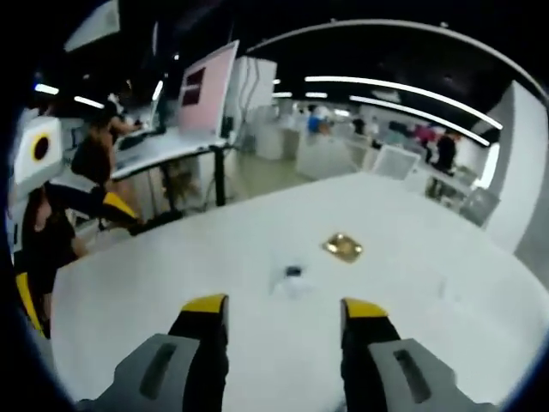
Q1. how much farther is the spot at pixel 264,119 compared to the spot at pixel 424,318
Use meters.
A1. 2.94 metres

Q2. What distance separates the spot at pixel 355,240 from the camera, in meters?
A2. 0.33 metres

Q3. How far away does the spot at pixel 426,153 sit from the point where this was shot, in meters?
A3. 2.80 metres

Q4. From where the camera stands, is the spot at pixel 304,97 or the spot at pixel 301,271 closer?
A4. the spot at pixel 301,271

